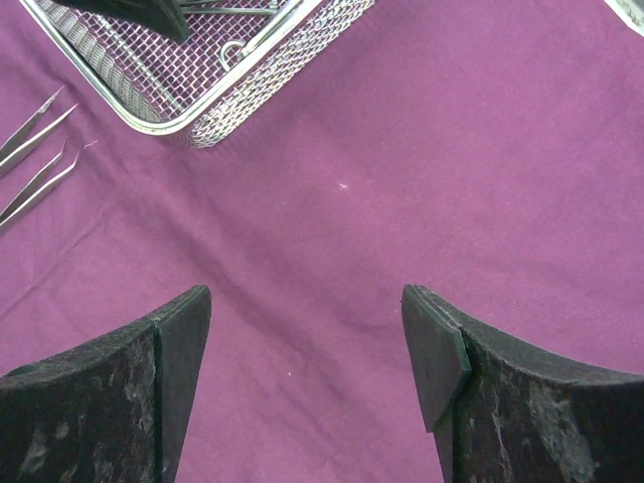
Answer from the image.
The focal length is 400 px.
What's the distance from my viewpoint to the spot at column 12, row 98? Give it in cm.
27.8 centimetres
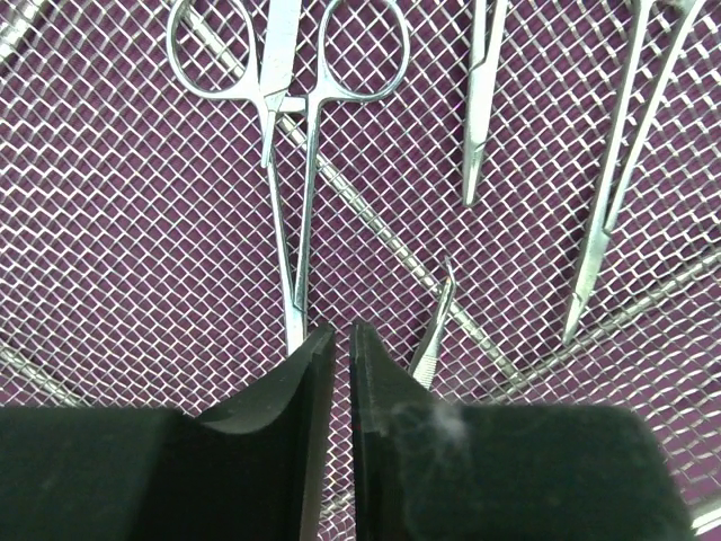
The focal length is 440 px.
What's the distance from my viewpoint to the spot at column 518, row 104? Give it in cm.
13.9 centimetres
